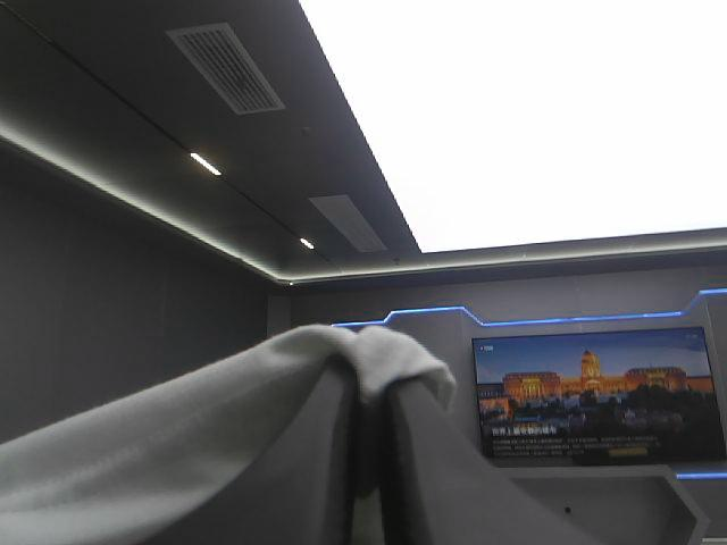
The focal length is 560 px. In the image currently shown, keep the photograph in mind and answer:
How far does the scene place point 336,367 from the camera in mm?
109

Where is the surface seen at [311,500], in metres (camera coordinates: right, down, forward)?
(-0.006, 0.031, 0.068)

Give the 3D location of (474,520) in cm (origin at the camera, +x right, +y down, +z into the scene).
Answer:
(1.3, 3.1, 6.4)

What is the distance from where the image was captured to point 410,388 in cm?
10.1

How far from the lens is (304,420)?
8.9 centimetres

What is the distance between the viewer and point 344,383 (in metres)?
0.103

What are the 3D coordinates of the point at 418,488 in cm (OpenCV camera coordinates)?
(0.7, 3.1, 7.1)

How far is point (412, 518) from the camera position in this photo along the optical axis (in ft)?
0.215

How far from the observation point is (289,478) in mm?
73

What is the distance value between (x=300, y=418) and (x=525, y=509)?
38 mm

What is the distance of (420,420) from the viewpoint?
0.295ft

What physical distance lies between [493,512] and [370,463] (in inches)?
1.72

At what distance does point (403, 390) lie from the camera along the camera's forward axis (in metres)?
0.100

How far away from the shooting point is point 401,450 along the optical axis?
0.083 meters
